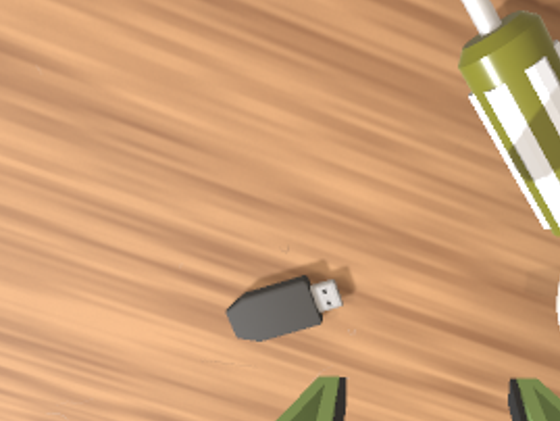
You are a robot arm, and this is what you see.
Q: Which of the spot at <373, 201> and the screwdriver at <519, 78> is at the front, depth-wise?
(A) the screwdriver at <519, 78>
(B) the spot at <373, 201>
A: (A)
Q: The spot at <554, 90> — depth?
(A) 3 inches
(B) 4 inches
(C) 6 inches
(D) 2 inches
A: (C)
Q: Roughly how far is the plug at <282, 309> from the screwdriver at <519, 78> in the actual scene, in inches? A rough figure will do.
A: 3 inches
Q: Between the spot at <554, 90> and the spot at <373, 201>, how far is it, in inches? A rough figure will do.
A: 2 inches
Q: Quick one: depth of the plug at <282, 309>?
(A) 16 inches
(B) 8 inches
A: (B)
